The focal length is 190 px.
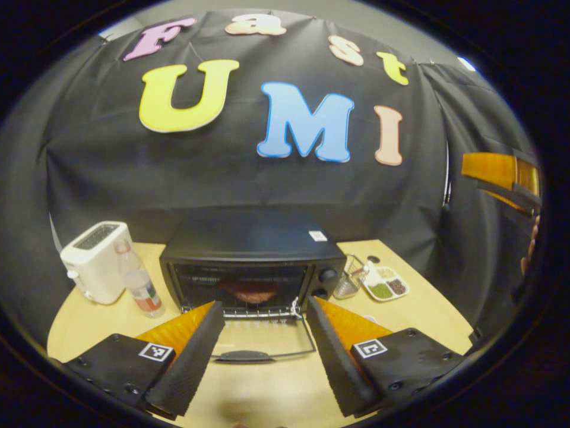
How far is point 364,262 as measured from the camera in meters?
0.66

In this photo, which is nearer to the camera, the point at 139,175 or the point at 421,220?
the point at 139,175

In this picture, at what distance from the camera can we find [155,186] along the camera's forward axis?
0.53 meters

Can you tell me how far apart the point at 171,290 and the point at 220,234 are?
0.573 ft

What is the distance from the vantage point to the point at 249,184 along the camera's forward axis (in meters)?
0.62

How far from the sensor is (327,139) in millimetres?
626

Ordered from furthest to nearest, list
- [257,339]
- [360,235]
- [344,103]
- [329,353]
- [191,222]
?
[360,235]
[344,103]
[191,222]
[257,339]
[329,353]

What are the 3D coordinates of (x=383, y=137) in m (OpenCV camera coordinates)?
(0.429, -0.364, 0.671)

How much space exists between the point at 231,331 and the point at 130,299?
0.975ft

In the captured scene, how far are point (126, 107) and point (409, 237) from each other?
143.1 centimetres

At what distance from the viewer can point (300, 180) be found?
656 mm

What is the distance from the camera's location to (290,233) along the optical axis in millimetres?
425

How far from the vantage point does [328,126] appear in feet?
1.99

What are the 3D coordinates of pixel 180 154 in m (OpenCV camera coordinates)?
(-0.328, -0.222, 0.513)

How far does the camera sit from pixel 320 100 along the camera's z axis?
1.845 feet

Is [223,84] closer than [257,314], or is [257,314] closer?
[257,314]

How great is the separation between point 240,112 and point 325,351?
2.145 ft

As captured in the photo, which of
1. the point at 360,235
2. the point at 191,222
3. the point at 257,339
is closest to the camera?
the point at 257,339

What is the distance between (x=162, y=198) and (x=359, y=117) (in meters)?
0.81

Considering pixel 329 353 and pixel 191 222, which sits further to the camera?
pixel 191 222

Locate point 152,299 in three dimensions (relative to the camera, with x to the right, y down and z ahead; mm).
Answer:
(-269, 203, 285)

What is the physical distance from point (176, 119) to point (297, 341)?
763 millimetres

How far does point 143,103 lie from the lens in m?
0.39
